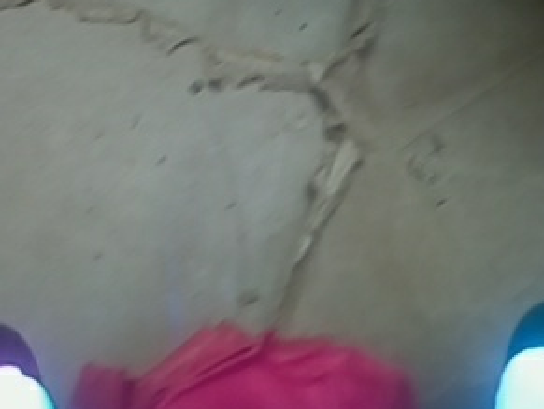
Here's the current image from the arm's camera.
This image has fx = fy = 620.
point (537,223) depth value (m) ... 0.124
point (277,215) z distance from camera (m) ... 0.117
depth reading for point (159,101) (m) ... 0.114
